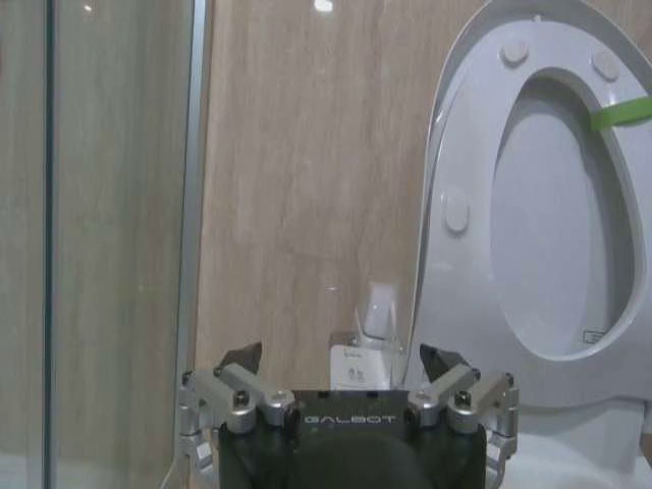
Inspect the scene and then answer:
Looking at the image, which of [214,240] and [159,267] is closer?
[159,267]

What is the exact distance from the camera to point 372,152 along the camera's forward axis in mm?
764

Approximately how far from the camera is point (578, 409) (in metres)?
0.462

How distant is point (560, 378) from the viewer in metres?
0.441

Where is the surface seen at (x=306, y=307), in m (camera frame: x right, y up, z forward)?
(-0.053, -0.106, 0.787)

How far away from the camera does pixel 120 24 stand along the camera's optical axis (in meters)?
0.464

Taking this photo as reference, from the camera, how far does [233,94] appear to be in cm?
74.5

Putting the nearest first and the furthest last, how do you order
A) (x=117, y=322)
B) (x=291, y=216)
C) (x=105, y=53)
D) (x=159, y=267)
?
(x=105, y=53)
(x=117, y=322)
(x=159, y=267)
(x=291, y=216)

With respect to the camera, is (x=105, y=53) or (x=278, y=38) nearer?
(x=105, y=53)

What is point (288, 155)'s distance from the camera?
762 mm

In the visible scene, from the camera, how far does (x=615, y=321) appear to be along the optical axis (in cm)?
48.1

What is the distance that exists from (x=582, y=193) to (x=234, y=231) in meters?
0.668

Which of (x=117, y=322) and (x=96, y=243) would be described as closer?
(x=96, y=243)

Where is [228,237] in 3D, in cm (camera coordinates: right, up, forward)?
(-23.4, 1.7, 77.9)

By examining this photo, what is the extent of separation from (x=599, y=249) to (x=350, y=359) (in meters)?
0.398

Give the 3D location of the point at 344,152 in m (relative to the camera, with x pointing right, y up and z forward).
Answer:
(0.038, 0.165, 0.763)

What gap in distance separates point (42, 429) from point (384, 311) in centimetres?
49.5

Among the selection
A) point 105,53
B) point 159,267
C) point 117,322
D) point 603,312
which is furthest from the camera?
point 159,267

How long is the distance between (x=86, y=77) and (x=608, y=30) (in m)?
0.735

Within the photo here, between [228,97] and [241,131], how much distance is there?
6.3 centimetres

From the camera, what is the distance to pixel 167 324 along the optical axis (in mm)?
732

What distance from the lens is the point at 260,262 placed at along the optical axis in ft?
2.569
